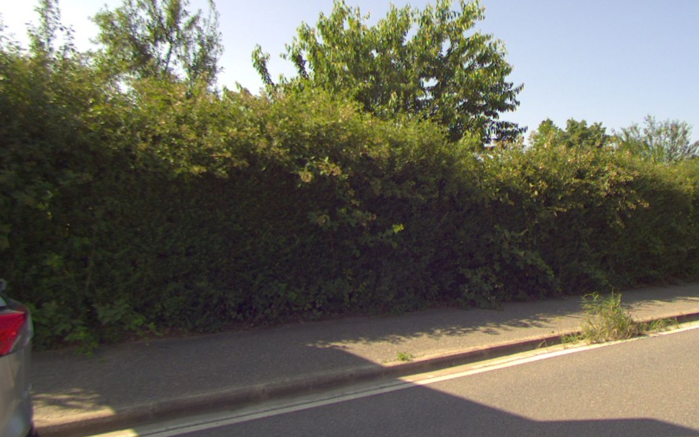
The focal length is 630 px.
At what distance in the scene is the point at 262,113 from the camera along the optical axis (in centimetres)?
887

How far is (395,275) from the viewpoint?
1001 centimetres

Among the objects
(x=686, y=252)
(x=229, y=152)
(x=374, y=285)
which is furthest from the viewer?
(x=686, y=252)

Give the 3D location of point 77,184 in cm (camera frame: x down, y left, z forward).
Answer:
(-38, 313, 760)

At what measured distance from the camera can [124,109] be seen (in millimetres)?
7813

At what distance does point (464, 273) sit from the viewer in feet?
36.0

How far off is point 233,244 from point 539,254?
5676 mm

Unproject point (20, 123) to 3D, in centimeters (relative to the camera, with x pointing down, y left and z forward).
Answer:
(-101, 362, 729)

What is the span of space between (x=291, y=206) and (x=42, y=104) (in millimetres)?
3266

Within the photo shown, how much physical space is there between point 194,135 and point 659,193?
11523 mm

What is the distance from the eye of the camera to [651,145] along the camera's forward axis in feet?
65.6

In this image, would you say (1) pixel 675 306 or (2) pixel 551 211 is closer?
(1) pixel 675 306

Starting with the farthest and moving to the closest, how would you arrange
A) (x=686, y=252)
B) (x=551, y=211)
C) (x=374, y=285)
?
(x=686, y=252) → (x=551, y=211) → (x=374, y=285)

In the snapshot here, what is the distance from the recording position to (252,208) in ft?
28.3

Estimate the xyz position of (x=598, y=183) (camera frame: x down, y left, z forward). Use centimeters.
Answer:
(-71, -522, 1288)

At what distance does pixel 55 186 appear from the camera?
745 cm

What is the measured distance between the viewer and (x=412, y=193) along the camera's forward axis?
10.3 meters

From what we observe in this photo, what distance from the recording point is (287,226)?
8.99 metres

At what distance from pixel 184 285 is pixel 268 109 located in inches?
103

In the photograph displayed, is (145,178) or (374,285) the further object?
(374,285)

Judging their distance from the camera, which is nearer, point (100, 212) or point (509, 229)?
point (100, 212)

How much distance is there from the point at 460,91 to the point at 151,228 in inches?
348

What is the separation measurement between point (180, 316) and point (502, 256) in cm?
596
